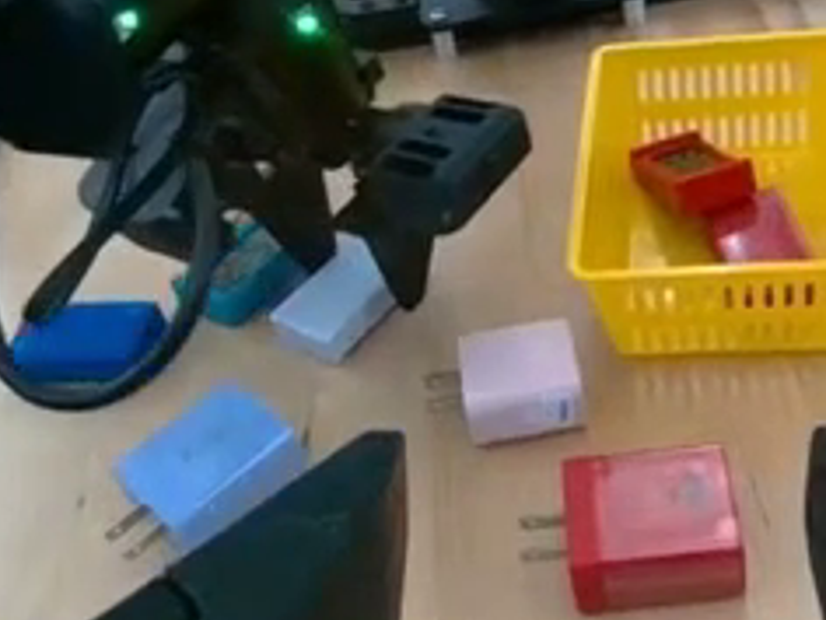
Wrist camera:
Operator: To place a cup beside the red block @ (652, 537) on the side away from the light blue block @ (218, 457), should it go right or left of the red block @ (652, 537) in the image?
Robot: right
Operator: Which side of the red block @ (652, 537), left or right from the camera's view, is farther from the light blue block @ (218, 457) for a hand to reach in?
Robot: right
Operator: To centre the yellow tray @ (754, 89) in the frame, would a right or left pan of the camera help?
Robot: right
